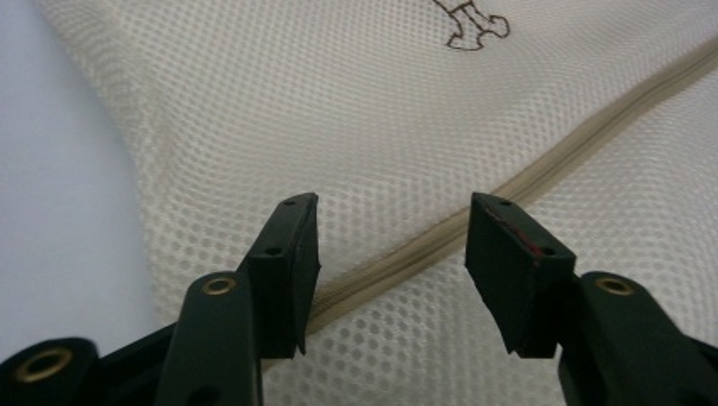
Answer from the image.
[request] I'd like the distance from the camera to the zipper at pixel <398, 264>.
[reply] 12.5 cm
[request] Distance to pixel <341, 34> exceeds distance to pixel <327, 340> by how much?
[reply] 9.5 cm
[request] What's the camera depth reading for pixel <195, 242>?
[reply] 11.7 cm
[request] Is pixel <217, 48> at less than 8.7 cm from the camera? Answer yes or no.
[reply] no
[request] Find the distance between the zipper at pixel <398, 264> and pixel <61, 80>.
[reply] 18.3 cm
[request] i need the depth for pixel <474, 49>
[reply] 20.7 cm
